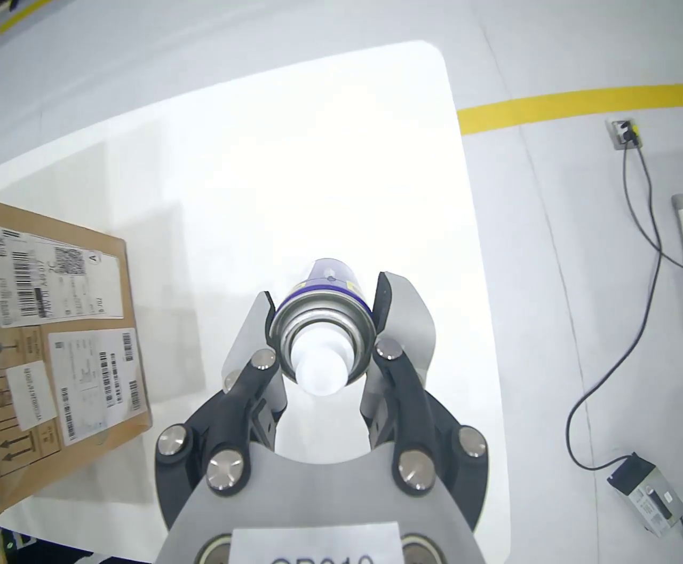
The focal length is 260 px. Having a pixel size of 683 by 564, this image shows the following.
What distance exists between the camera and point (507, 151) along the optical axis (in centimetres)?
81.9

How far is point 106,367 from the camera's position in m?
0.255

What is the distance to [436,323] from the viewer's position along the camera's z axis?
0.263 meters

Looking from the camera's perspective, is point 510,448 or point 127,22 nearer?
point 510,448

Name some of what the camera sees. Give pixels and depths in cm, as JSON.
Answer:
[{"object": "box", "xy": [63, 342], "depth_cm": 21.9}, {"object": "white table", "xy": [320, 159], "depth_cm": 29.2}, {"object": "spray can", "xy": [320, 342], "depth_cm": 9.0}]

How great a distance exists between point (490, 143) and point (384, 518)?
104.7cm

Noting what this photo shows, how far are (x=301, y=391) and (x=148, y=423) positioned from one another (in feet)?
0.601

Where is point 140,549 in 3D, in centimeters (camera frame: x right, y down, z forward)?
(-23.5, 32.7, 27.8)

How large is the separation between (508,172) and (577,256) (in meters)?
0.330

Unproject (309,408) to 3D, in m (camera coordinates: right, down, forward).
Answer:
(-0.029, 0.139, 0.273)

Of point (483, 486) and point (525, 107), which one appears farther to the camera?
point (525, 107)

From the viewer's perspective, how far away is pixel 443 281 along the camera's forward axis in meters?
0.266

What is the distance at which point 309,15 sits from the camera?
100.3 centimetres

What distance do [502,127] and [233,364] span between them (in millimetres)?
1086

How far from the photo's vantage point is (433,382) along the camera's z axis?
259mm

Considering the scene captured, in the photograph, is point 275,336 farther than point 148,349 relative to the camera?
No

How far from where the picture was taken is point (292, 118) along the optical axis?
0.301 meters

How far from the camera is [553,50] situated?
0.855 meters
